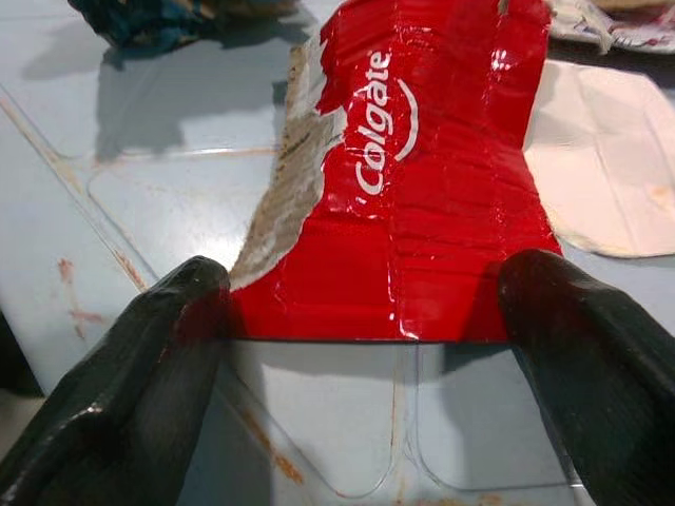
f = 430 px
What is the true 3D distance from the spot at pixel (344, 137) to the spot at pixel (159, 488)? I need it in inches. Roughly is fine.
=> 3 inches
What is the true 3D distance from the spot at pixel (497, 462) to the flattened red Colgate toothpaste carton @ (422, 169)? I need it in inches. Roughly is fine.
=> 3 inches
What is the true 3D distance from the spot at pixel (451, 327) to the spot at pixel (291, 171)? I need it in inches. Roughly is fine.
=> 2 inches
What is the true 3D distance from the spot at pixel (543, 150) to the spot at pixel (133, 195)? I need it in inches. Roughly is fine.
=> 5 inches
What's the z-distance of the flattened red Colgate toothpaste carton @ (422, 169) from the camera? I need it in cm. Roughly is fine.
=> 11 centimeters
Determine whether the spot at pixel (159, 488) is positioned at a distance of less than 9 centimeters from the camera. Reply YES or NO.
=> YES
